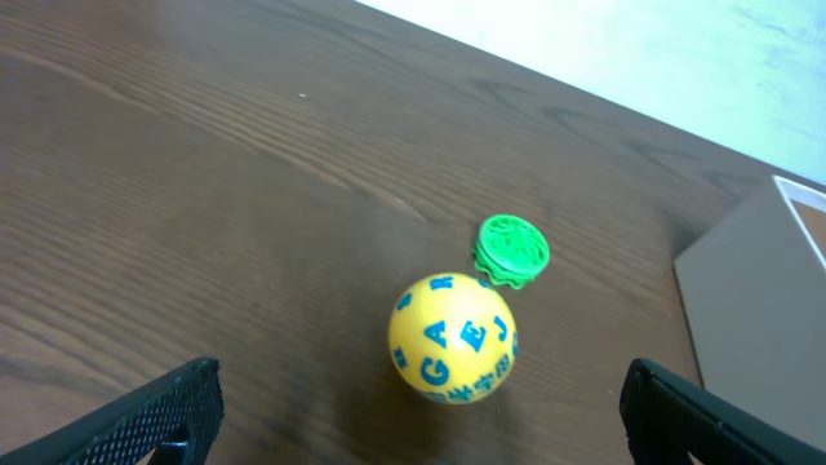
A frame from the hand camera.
<question>How far is the fingertip position from the green round toy at (511, 244)? Give it in inches.</question>
<answer>about 8.2 in</answer>
